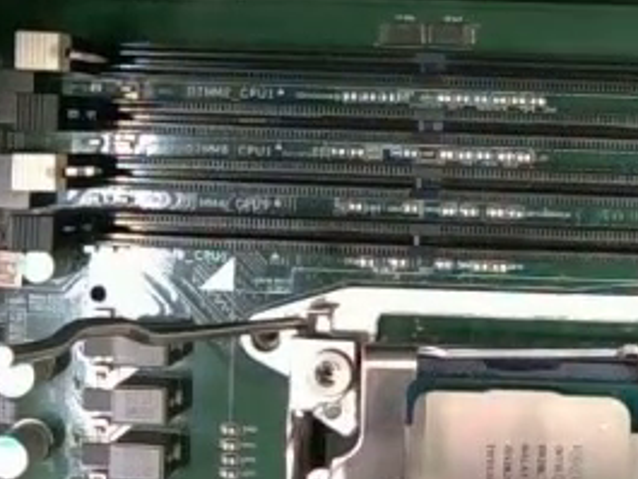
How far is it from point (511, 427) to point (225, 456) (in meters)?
0.054

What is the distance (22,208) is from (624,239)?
11.0cm

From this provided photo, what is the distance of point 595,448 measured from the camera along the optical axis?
6.52 inches

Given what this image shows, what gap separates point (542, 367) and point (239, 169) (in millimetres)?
65

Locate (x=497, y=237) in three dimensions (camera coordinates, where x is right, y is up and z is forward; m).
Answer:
(0.032, 0.000, 0.171)

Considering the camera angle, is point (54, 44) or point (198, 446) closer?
point (54, 44)

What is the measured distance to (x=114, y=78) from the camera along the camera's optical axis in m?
0.179

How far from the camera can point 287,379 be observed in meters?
0.181

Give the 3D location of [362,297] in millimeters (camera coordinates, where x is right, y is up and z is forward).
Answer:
(8, -10, 176)

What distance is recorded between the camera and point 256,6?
17.5 cm

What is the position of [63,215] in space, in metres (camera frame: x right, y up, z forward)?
(-0.043, 0.004, 0.172)

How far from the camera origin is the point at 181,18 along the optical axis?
0.178m

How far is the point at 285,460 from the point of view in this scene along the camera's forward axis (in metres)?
0.183

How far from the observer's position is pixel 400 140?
0.172 metres

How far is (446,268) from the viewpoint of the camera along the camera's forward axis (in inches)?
6.83

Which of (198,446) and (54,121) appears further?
(198,446)

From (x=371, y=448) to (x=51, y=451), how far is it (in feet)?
0.211

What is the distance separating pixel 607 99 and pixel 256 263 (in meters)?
0.071

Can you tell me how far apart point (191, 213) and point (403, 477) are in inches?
2.40

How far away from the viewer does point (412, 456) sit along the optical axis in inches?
6.71
